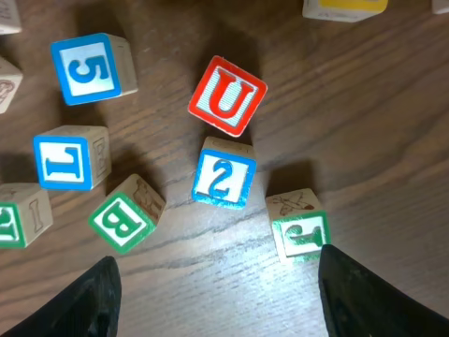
Give me the width of the block at (230, 92), please. [centimetres]
=> In reality, the block at (230, 92) is 3.0cm wide.
Could you tell me how far apart the block at (230, 92) and the cube at (92, 56) really are? [centimetres]
=> The straight-line distance between the block at (230, 92) and the cube at (92, 56) is 6.9cm.
what depth is the block at (230, 92) at
[centimetres]
=> From the lens, the block at (230, 92) is about 14.7cm away.
